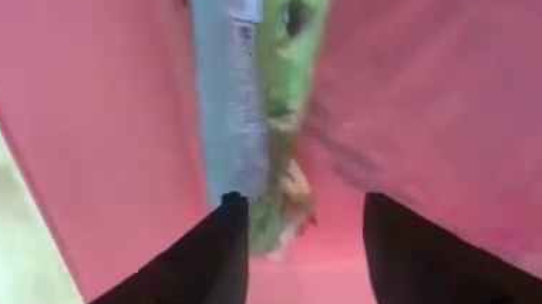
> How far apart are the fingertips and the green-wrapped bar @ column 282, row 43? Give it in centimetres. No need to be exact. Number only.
4
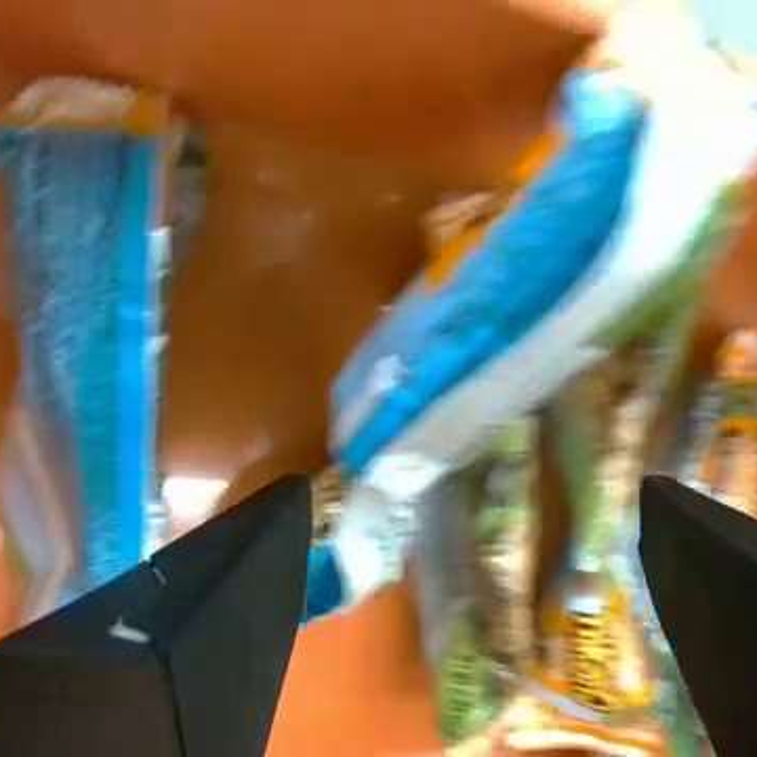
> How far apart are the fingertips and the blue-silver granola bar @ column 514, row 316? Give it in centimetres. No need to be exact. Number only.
3
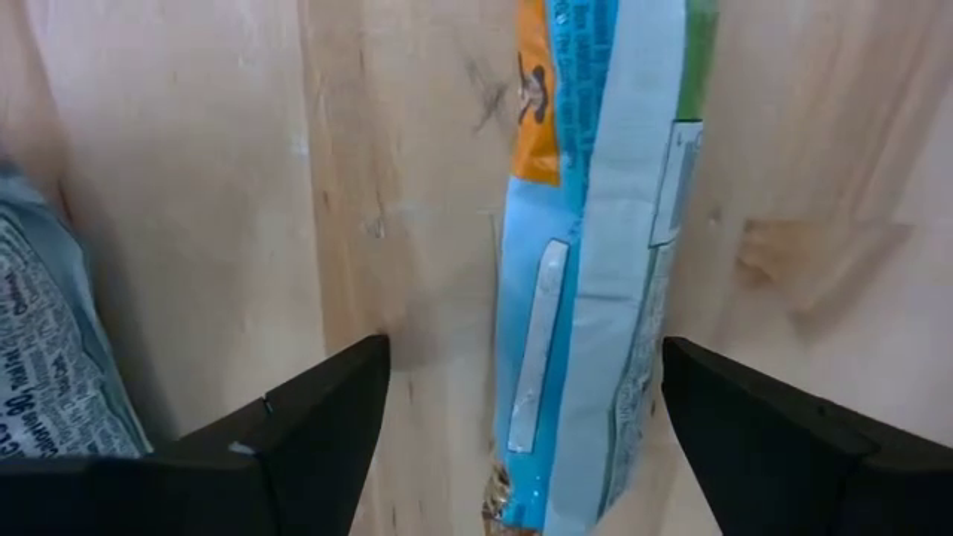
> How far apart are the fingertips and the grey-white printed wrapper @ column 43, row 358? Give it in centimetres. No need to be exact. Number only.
10
